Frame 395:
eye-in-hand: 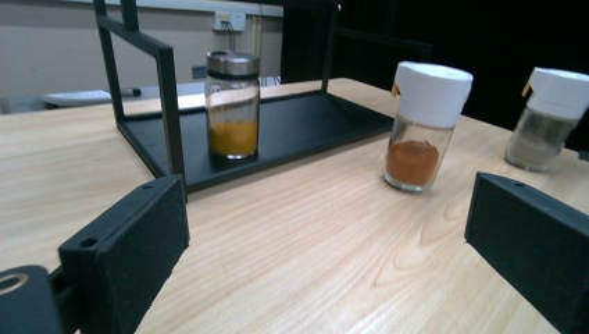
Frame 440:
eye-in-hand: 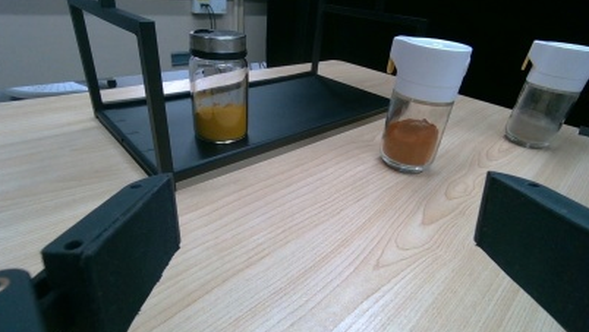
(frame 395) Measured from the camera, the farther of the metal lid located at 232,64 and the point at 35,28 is the point at 35,28.
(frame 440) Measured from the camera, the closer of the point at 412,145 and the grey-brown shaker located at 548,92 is the point at 412,145.
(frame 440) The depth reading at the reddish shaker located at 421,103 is 34.2 cm.
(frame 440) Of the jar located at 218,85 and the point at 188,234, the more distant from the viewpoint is the jar located at 218,85.
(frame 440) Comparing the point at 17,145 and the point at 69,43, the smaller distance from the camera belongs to the point at 17,145.
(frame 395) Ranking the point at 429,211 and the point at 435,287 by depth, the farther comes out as the point at 429,211.
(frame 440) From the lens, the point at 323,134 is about 47.2 cm away.
